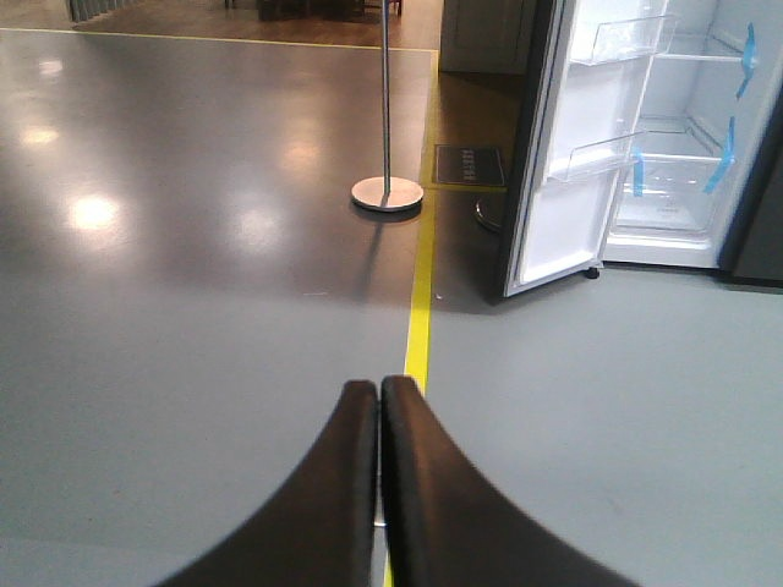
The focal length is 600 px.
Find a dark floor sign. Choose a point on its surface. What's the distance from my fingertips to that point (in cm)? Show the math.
Where the fingertips would meet: pixel (378, 417), depth ≈ 12.0 cm
Dark floor sign: pixel (466, 165), depth ≈ 258.4 cm
Ahead = object depth - fingertip depth = 258.4 - 12.0 = 246.4 cm
Right of the fingertips ≈ 38.3 cm
Down from the fingertips ≈ -46.1 cm
Total distance = √(ahead² + right² + down²) = √(246.4² + 38.3² + (-46.1)²) = 253.6 cm
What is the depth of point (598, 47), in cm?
128.2
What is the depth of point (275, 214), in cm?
216.6
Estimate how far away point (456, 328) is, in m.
1.60
